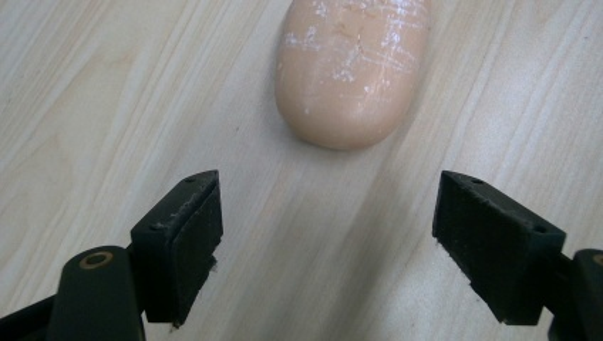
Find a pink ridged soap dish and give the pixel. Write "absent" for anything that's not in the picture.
absent

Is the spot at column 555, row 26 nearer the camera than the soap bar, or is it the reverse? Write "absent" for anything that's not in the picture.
the soap bar

